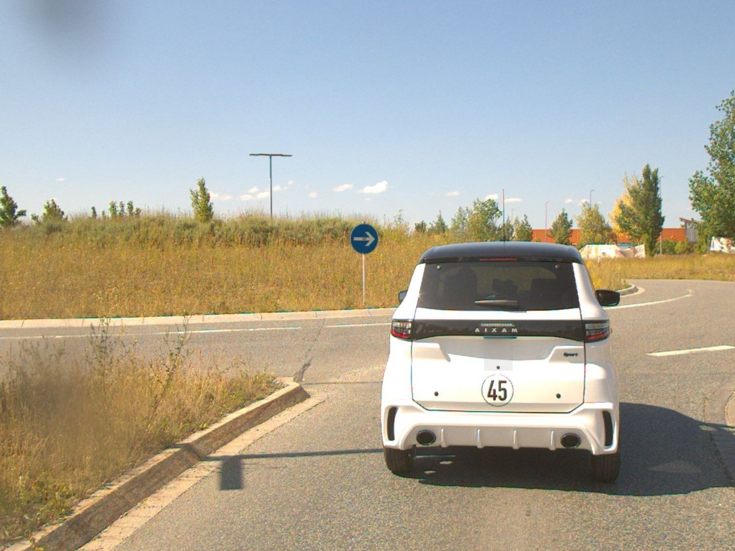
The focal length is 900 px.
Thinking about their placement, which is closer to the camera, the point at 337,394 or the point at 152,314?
the point at 337,394

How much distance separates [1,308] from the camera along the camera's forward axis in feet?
53.4

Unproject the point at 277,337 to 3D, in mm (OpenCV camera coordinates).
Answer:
(-1325, 871, 13446)

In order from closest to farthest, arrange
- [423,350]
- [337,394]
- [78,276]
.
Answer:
[423,350]
[337,394]
[78,276]

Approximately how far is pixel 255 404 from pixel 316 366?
2.61m

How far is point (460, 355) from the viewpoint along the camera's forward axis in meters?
5.50

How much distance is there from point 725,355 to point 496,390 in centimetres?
645

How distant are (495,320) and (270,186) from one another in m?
49.4

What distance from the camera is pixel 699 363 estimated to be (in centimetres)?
1018

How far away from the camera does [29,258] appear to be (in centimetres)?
2117

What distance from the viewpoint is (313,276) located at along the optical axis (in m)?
20.0

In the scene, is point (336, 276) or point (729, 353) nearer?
point (729, 353)

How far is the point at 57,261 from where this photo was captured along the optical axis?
20.9 metres

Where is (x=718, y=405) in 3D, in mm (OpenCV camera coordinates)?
(3119, 1106, 7991)

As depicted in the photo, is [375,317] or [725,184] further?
[725,184]

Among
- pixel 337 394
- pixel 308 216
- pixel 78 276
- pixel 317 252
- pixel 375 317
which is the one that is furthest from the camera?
pixel 308 216

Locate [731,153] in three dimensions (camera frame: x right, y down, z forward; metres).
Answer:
(22.34, -7.17, 54.79)

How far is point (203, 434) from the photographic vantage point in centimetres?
657

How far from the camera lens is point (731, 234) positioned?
180 ft

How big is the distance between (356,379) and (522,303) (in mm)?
4387

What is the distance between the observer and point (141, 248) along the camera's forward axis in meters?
22.1

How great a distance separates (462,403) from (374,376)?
4332 mm

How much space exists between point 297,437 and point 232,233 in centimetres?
1690
